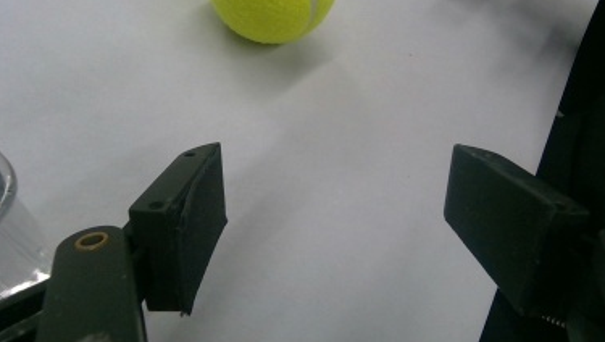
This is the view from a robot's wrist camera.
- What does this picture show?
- A yellow-green tennis ball on a white surface, seen between the two dark fingers of a gripper, with part of a clear object at the left edge.
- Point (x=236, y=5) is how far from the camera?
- 0.155m
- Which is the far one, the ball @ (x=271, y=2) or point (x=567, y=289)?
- the ball @ (x=271, y=2)
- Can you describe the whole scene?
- Two dark gripper fingers are held apart over a plain white surface. A yellow-green tennis ball sits at the top of the view, partly cut off by the edge. Part of a clear, rounded object shows at the left edge, and there is a dark area along the right.
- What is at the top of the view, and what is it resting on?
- A tennis ball is resting on a white surface.
